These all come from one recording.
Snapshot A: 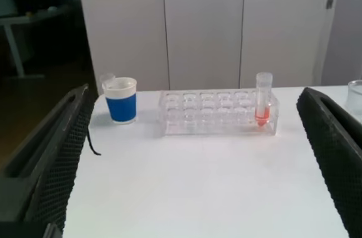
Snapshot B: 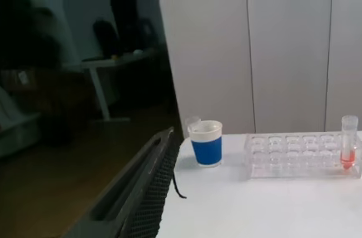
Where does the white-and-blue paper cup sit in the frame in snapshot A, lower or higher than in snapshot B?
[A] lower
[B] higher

B

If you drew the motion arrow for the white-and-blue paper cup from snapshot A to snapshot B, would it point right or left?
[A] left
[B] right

B

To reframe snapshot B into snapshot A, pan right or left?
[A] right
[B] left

A

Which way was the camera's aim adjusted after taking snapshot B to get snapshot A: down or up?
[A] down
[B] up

A

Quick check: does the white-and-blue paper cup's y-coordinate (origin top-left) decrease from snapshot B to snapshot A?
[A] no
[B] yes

B

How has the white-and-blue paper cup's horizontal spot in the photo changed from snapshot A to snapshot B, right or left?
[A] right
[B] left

A

